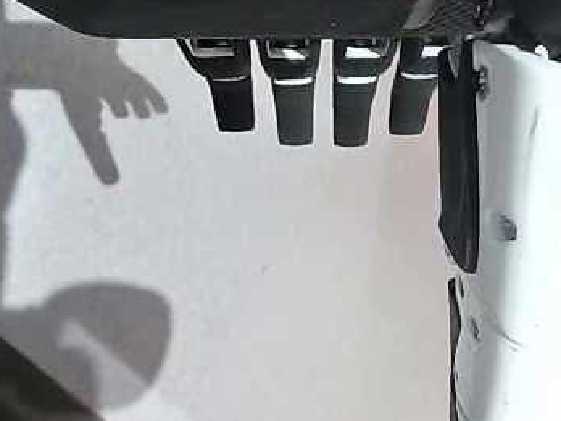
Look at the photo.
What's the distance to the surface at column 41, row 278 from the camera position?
Roughly 60.0 cm.

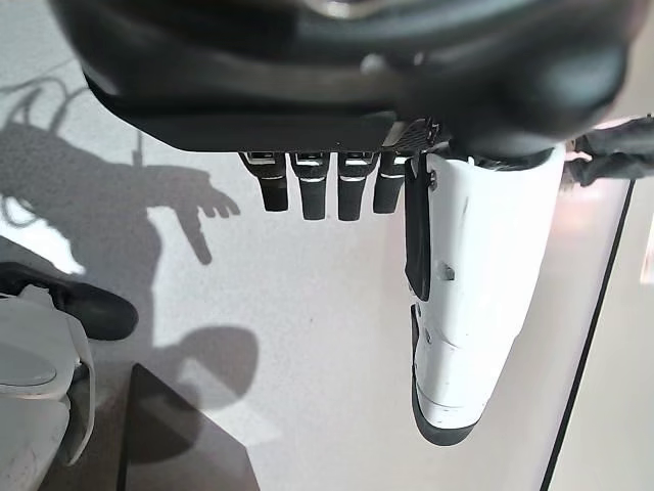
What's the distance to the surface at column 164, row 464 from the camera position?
Roughly 38.5 cm.

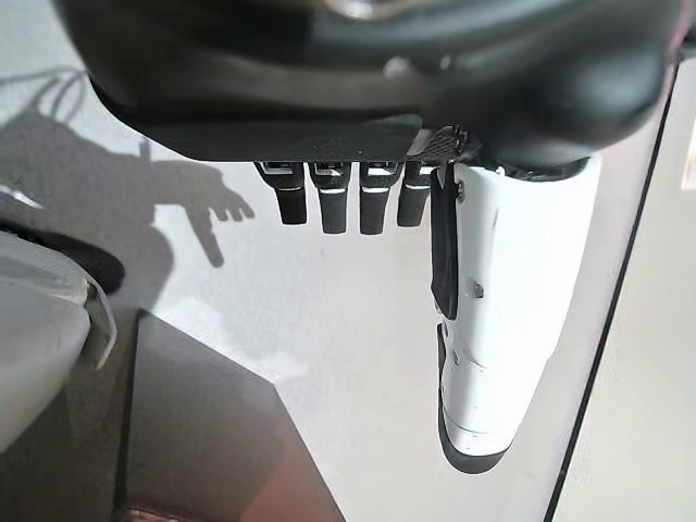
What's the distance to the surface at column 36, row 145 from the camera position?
Roughly 45.7 cm.

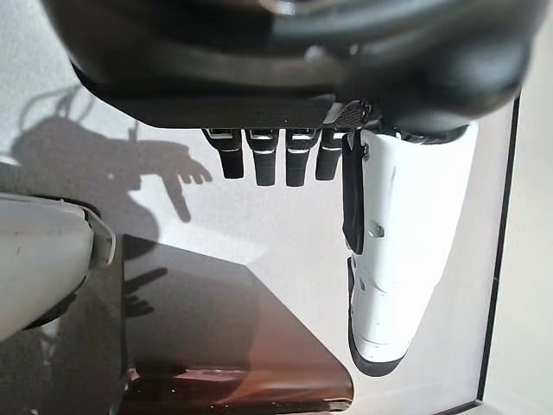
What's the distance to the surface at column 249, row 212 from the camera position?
Roughly 68.8 cm.

